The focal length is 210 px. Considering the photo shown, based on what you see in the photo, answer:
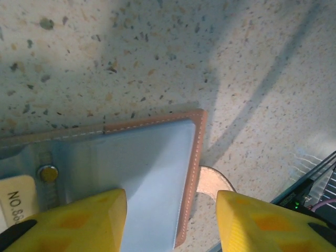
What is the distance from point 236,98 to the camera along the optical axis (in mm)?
137

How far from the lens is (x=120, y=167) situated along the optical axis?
87 mm

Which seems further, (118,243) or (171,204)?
(171,204)

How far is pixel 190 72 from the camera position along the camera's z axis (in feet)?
0.338

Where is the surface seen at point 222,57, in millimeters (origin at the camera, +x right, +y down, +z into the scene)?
(31, -38, 113)

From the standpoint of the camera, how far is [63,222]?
0.214 ft

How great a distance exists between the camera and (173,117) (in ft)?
0.348

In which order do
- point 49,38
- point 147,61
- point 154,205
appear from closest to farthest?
point 49,38
point 147,61
point 154,205

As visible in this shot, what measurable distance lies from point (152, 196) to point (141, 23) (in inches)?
3.17

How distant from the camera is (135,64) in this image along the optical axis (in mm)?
83

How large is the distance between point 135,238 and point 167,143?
56 mm

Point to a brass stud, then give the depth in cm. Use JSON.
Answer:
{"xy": [48, 172], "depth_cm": 7.2}

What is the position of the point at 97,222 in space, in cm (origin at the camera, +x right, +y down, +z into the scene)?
(-2.2, 3.0, 6.3)

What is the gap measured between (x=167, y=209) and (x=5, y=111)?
90mm

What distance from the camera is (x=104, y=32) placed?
0.071 metres

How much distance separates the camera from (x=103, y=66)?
0.076 meters

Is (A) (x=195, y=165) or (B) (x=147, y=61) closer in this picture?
(B) (x=147, y=61)

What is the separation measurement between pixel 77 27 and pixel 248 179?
19.1 centimetres
